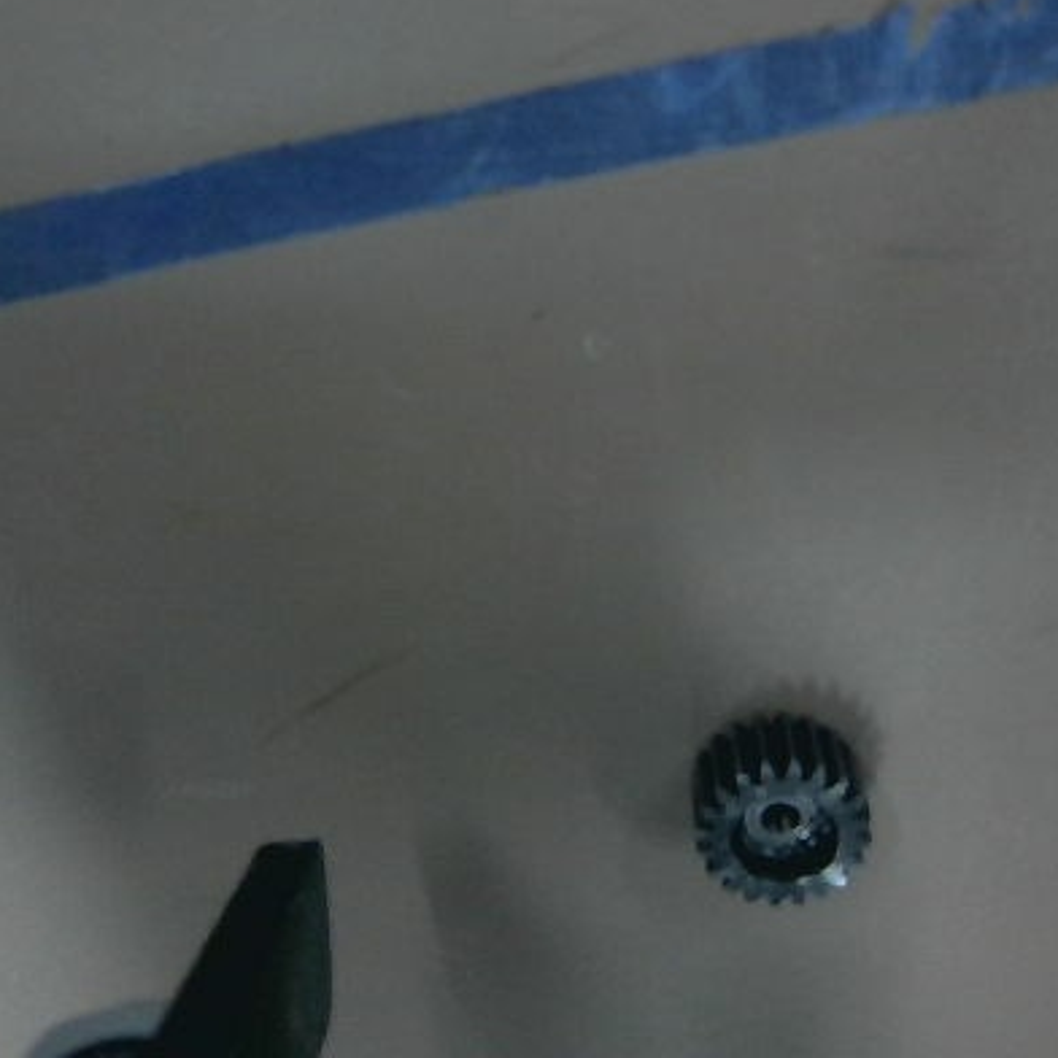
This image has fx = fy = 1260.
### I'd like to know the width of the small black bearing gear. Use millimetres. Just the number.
23

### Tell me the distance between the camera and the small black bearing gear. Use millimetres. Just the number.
165

